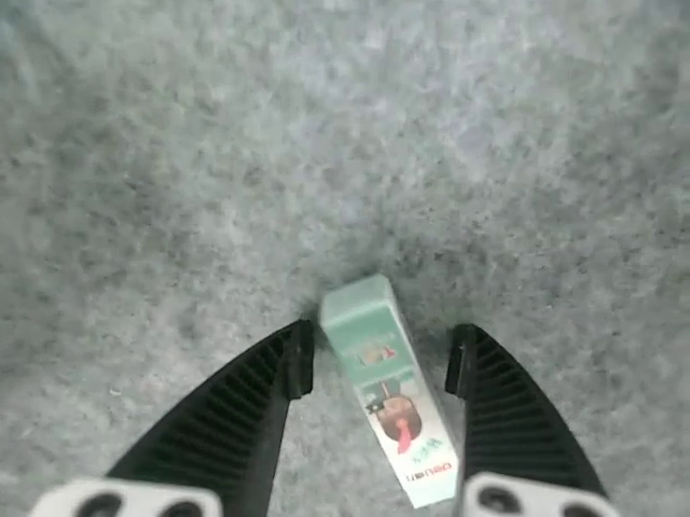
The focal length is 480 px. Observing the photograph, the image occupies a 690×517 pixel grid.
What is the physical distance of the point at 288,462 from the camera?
134mm

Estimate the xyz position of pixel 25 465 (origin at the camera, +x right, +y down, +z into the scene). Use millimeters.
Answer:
(-92, 57, 134)

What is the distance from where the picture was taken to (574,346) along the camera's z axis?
0.405 feet

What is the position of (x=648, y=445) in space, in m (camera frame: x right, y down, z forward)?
(0.081, 0.052, 0.135)

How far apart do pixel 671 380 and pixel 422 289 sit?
0.072 meters

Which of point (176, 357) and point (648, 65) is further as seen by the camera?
point (176, 357)

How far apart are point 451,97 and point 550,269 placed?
0.155 ft

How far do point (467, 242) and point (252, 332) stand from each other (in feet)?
0.186

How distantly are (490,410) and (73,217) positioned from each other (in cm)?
9.9

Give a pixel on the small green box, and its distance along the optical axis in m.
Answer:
(388, 409), 0.111 m

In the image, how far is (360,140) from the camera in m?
0.105

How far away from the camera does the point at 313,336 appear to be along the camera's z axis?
121 mm

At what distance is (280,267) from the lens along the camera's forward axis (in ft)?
0.377

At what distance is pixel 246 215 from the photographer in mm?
111

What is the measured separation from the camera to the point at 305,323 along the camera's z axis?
0.117 metres

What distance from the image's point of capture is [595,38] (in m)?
0.099

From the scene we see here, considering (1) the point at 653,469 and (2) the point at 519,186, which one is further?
(1) the point at 653,469
